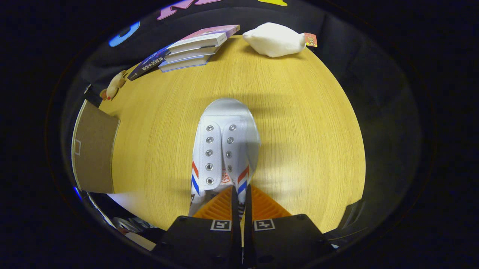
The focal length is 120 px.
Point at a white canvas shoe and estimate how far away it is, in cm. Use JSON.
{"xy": [224, 138], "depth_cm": 15.3}
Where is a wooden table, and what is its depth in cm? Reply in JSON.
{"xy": [299, 123], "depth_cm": 20.1}
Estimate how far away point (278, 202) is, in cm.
16.0
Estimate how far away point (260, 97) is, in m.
0.225
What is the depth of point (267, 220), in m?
0.068
